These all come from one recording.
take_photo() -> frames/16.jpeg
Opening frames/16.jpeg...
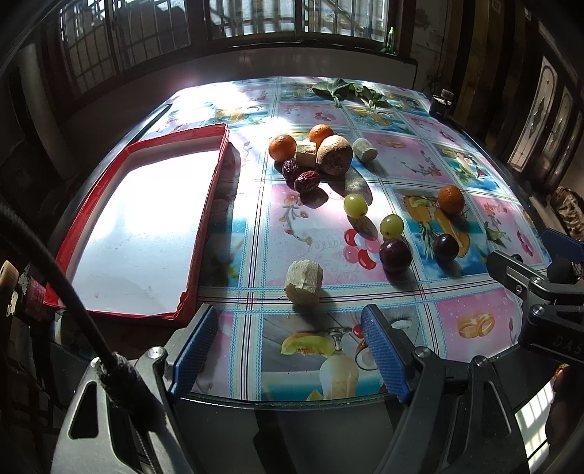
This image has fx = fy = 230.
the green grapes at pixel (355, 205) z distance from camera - 0.207 m
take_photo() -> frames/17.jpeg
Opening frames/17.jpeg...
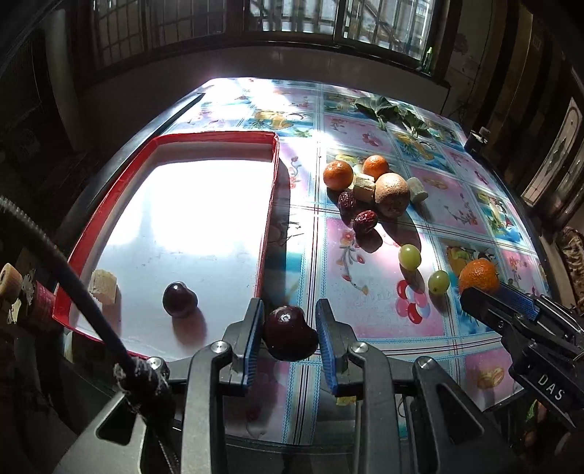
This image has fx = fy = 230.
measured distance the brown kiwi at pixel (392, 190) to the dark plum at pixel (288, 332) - 0.190 m
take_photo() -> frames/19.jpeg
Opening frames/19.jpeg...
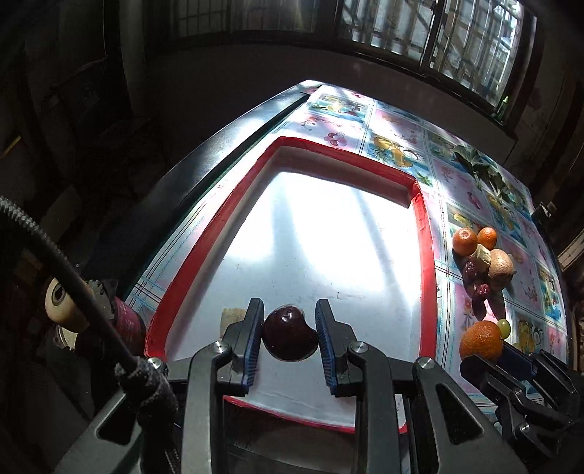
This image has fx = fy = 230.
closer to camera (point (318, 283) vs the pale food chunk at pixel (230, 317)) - the pale food chunk at pixel (230, 317)
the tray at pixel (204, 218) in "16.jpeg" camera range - 0.189 m
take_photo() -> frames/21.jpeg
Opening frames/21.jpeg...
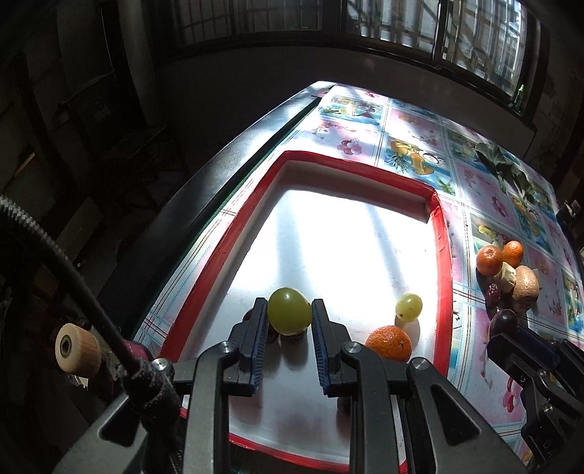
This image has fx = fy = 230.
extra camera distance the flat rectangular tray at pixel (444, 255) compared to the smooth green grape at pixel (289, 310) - 0.073 m
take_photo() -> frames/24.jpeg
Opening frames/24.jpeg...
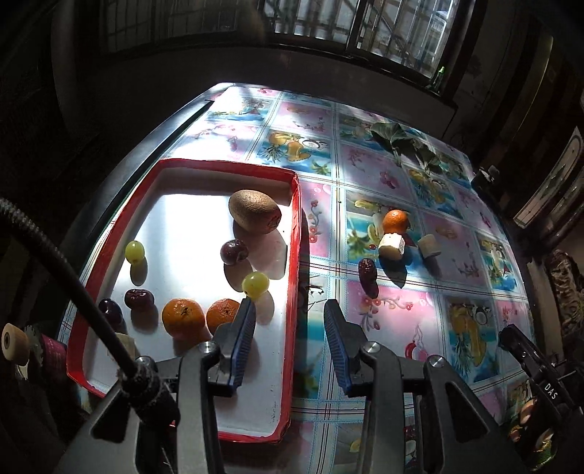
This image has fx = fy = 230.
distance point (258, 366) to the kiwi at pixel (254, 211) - 0.146 m
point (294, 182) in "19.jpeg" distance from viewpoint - 0.270 m
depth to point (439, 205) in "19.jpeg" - 0.287 m
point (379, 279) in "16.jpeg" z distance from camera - 0.180 m
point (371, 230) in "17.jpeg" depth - 0.224 m
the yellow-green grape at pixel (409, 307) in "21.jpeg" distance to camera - 0.160 m
